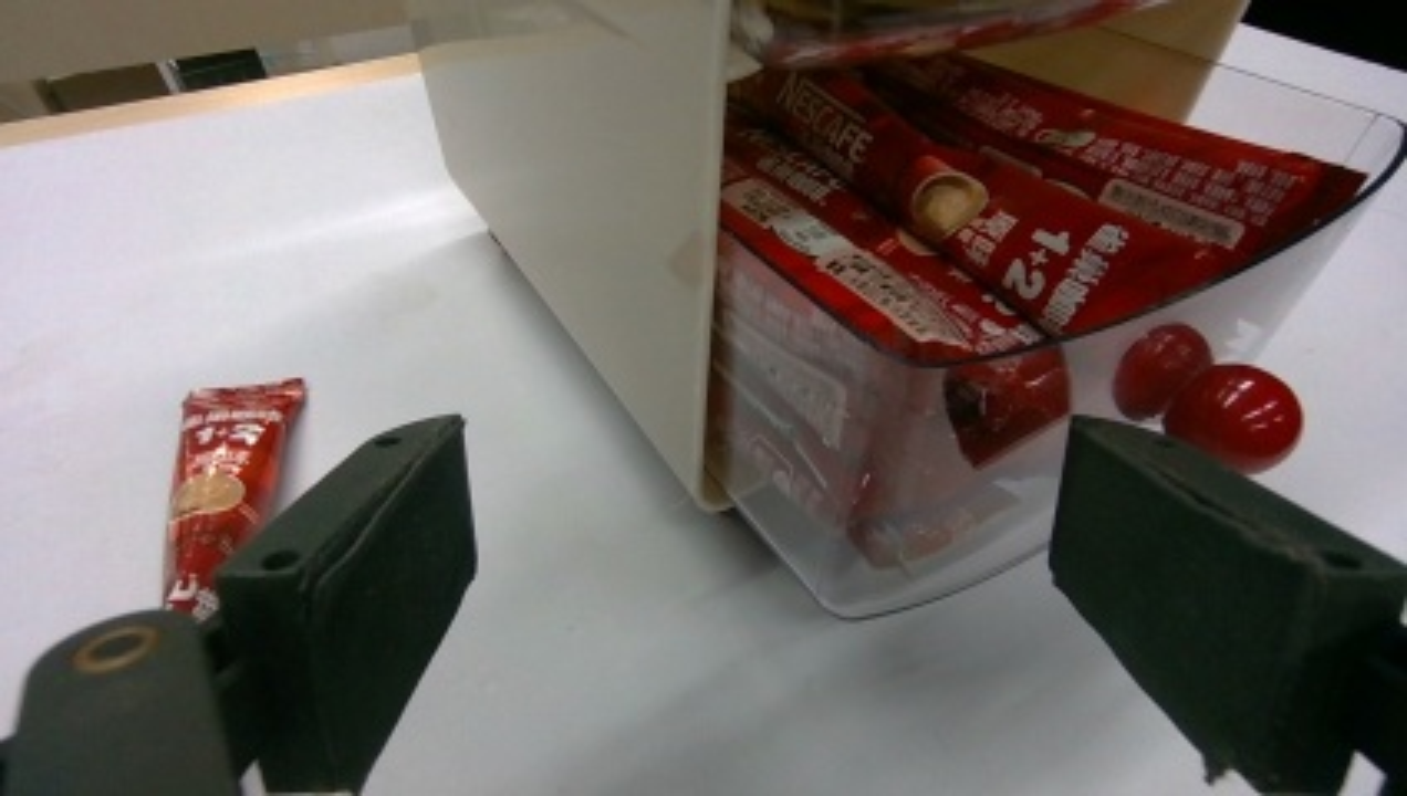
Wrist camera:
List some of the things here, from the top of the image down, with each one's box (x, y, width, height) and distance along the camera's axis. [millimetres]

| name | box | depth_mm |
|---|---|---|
| clear plastic dispenser box | [411, 0, 996, 617] | 123 |
| red coffee sachet | [163, 378, 142, 242] | 153 |

